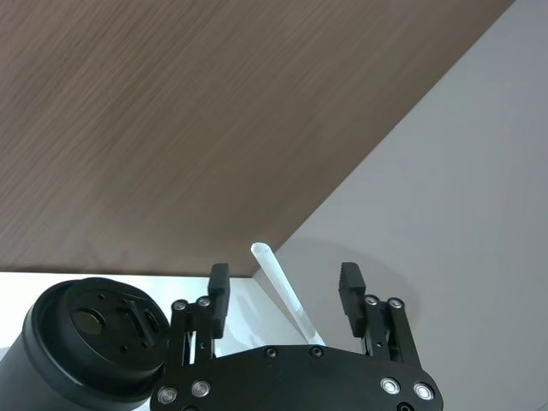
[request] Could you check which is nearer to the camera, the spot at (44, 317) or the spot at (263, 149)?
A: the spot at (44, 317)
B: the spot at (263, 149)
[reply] A
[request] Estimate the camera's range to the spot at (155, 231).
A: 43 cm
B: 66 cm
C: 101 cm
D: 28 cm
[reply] A
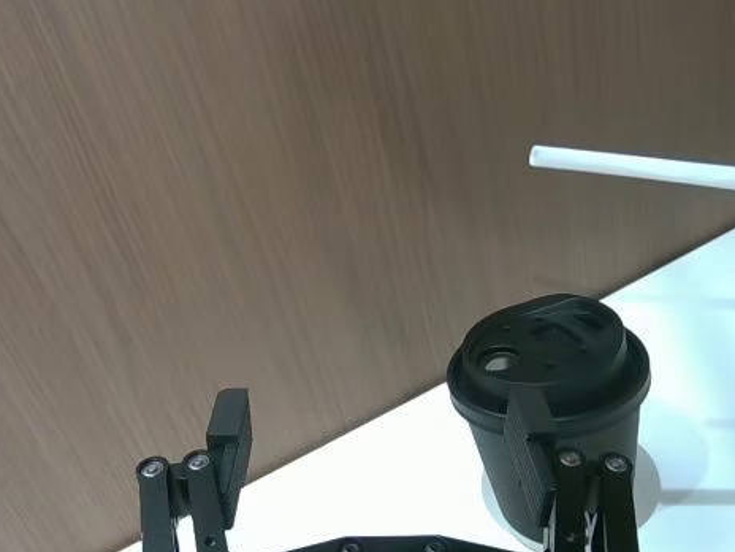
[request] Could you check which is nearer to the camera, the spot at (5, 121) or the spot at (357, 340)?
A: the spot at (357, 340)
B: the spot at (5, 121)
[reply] B
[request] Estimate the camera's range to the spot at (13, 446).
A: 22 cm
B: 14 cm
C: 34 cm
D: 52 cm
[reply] C
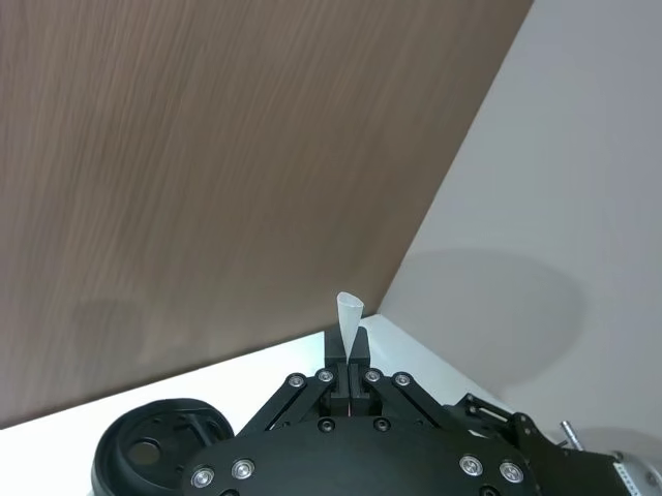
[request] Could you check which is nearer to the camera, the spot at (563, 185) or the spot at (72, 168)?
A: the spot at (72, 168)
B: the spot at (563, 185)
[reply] A
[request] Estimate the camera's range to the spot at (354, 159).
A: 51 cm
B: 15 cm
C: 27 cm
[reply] A
